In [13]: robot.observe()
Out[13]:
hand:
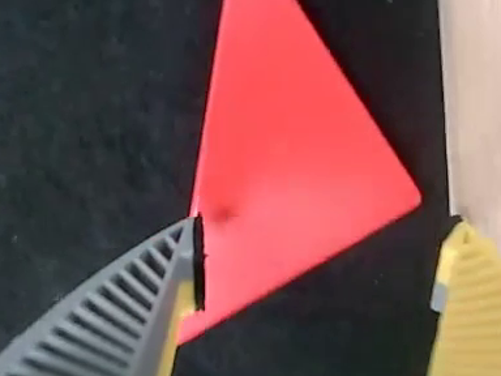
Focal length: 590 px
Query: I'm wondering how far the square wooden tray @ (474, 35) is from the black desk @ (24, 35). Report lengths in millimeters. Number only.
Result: 89
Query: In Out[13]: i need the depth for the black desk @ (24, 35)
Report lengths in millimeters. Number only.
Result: 118
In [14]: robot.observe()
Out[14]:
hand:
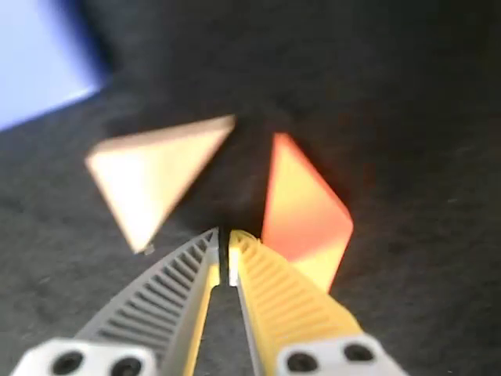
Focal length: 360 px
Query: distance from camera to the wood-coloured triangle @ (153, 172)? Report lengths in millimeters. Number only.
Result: 108
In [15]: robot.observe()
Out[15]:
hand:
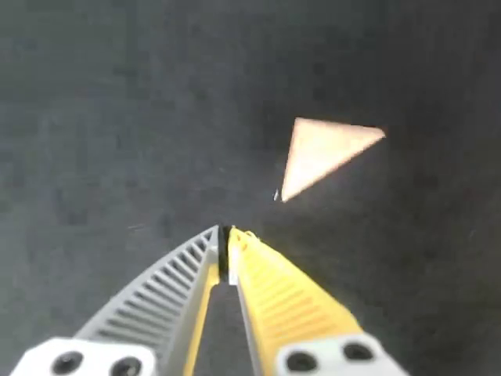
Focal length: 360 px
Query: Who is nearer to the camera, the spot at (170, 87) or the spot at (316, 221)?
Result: spot at (170, 87)
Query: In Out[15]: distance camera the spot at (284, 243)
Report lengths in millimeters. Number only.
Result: 162
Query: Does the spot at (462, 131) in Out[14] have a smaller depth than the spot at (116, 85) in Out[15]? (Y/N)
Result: Y
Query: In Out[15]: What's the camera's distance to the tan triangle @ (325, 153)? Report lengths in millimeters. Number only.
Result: 144
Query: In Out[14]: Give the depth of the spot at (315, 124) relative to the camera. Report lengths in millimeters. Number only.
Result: 106
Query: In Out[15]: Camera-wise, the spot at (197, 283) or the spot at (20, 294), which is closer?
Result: spot at (197, 283)
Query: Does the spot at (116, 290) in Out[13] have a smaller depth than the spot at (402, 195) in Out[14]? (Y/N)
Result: Y
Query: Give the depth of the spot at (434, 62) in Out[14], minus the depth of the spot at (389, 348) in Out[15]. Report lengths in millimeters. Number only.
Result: -95
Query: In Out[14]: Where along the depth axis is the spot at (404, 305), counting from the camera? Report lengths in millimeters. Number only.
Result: 153
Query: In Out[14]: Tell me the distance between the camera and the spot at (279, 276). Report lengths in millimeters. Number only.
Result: 103
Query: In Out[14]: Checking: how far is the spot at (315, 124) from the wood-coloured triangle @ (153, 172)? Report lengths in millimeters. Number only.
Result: 51
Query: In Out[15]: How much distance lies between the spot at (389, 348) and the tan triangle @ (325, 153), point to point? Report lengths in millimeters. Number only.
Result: 121
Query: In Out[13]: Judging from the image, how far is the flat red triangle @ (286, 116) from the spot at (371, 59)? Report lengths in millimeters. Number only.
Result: 21
